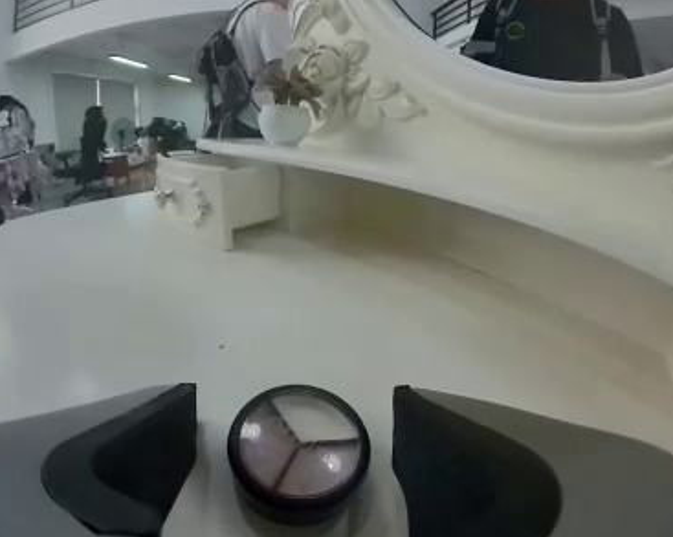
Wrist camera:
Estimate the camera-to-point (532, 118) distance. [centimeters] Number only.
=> 18.7
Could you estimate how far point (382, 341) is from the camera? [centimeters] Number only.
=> 15.6
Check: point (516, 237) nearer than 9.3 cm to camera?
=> Nope
